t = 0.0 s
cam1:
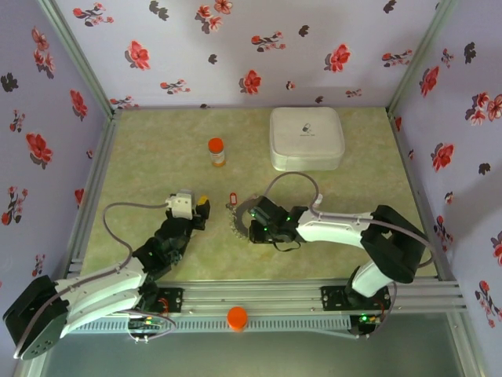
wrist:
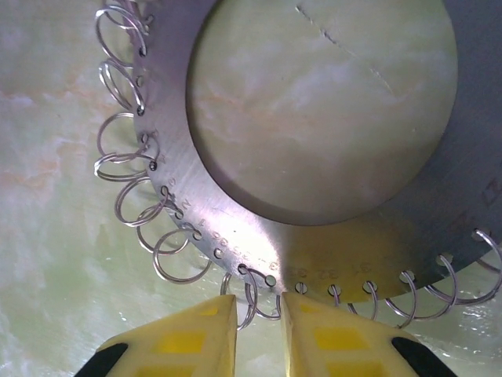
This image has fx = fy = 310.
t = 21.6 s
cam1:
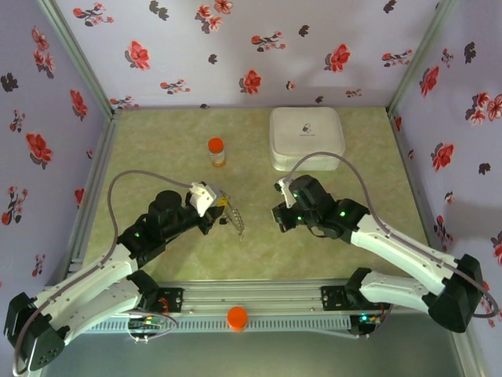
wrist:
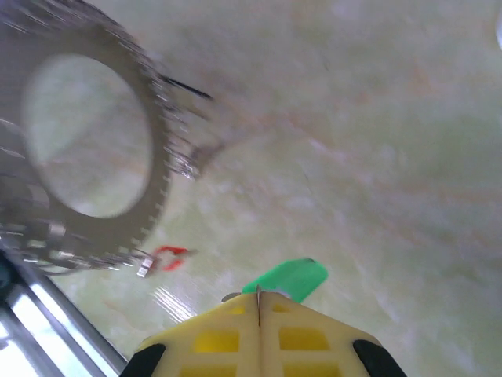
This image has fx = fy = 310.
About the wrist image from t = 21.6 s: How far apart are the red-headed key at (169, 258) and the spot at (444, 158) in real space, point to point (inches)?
The actual distance between the red-headed key at (169, 258) and the spot at (444, 158) is close to 10.0 in.
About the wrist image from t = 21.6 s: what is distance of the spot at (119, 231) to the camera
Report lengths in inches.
From the lens, the spot at (119, 231) is about 6.5 in away.
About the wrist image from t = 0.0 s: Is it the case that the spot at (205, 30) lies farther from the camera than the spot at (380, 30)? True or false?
true
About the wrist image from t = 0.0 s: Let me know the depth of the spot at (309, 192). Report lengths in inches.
In camera coordinates, the spot at (309, 192) has a depth of 4.2 in.
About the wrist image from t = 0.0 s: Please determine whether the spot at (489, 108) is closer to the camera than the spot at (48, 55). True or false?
true
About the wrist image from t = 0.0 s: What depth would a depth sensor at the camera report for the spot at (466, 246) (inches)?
The spot at (466, 246) sits 3.4 in from the camera.
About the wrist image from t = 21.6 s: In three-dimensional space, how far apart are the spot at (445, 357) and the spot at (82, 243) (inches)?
The direct distance between the spot at (445, 357) and the spot at (82, 243) works out to 9.5 in.
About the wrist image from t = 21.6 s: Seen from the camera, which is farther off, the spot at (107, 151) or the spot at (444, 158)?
Comparing the spot at (107, 151) with the spot at (444, 158), the object at greater depth is the spot at (107, 151).
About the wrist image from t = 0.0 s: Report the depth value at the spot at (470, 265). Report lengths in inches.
The camera sees the spot at (470, 265) at a depth of 3.6 in.
